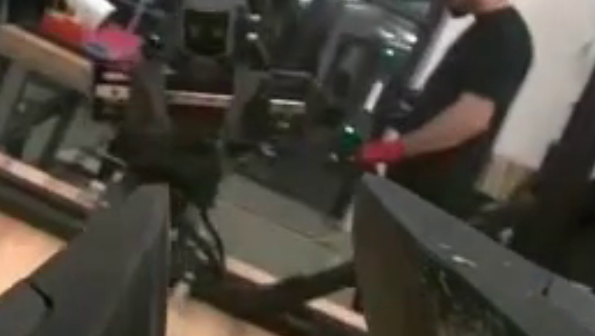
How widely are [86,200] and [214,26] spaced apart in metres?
0.351

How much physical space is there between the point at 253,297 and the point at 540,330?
73.6 centimetres

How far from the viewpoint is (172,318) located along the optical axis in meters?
0.712

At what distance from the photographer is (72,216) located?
2.542 ft

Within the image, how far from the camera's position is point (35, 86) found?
200.5cm

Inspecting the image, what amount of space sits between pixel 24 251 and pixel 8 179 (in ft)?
0.436

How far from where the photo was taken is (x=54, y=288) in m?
0.070

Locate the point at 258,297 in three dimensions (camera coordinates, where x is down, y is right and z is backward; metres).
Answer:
(0.132, -0.044, -0.793)

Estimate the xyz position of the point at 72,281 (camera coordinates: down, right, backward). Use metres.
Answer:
(0.011, -0.022, -0.072)

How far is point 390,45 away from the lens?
16.026 ft

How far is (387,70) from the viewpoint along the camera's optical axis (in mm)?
4907

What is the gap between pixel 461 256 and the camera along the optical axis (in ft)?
0.275

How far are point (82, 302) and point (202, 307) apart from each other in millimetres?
719

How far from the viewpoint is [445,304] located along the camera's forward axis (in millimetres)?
81

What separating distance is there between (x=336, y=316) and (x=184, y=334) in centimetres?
22.7

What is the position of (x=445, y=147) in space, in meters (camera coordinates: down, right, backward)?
(-0.071, 0.447, -2.402)

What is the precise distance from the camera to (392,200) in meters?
0.099
